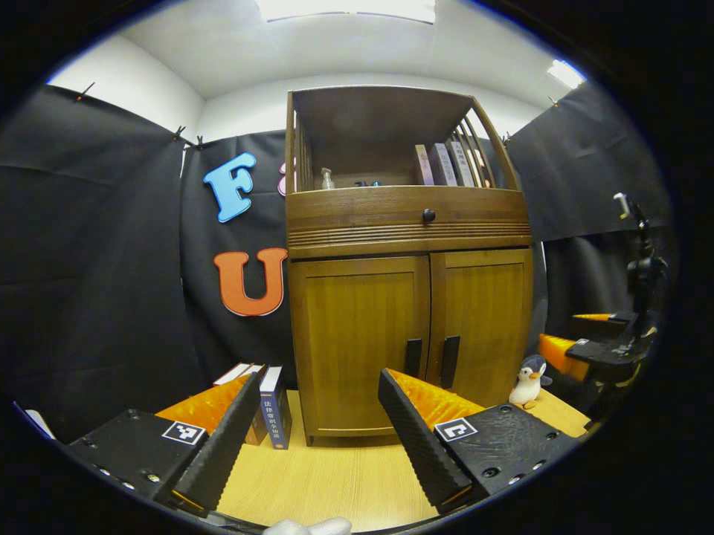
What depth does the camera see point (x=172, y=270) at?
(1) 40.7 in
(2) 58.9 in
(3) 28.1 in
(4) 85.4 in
3
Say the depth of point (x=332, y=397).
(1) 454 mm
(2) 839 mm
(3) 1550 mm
1
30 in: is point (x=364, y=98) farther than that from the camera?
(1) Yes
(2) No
2
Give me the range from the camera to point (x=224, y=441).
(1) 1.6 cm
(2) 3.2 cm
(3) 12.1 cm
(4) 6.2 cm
4
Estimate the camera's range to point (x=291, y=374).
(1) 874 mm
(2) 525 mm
1
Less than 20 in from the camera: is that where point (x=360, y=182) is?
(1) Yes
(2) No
2
